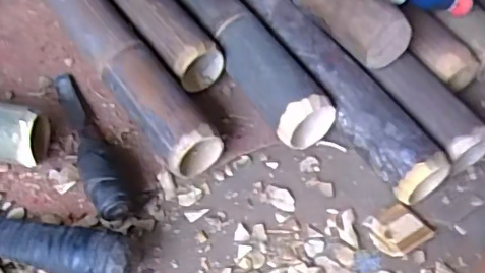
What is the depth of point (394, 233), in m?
0.54
